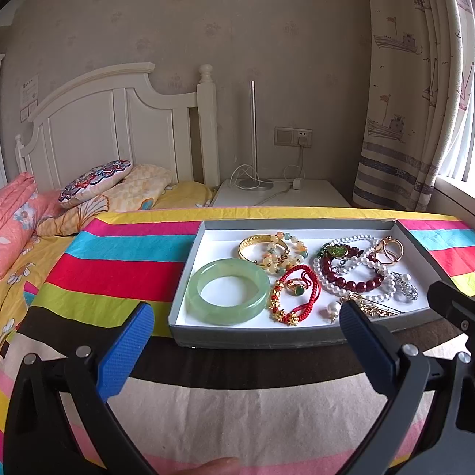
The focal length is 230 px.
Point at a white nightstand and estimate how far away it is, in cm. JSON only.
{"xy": [315, 192], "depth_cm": 87.4}
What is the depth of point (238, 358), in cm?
15.9
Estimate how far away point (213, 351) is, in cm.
16.4
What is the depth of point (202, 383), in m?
0.140
